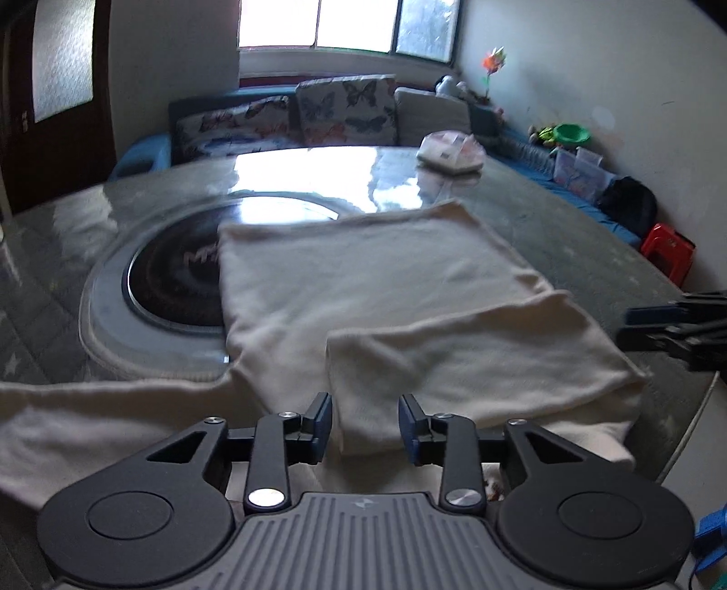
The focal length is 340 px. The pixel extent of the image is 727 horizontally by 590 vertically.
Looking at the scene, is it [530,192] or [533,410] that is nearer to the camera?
[533,410]

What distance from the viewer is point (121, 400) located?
0.517ft

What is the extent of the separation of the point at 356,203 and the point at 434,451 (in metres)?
0.357

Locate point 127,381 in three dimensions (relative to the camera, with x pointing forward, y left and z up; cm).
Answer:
(17.5, 15.3, -4.0)

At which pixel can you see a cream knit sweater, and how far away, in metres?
(373, 291), 0.261 metres

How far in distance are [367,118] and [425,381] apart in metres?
1.941

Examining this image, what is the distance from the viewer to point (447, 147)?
0.529 meters

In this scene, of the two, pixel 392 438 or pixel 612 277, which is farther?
pixel 612 277

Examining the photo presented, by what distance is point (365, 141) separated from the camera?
5.769ft

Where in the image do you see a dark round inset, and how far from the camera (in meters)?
(177, 277), 0.266 meters

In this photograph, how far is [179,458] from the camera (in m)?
0.073

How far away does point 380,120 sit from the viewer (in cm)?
175.2

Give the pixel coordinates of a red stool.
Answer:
[668,250]

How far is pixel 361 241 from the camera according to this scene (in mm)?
320

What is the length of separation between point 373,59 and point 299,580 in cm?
305.1

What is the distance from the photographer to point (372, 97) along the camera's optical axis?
1671 mm

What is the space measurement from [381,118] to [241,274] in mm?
1895

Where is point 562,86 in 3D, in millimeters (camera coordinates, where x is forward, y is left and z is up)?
(1696, -1419, 1696)

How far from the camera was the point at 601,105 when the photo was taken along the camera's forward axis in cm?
149.6

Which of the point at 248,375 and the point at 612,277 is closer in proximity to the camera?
the point at 248,375
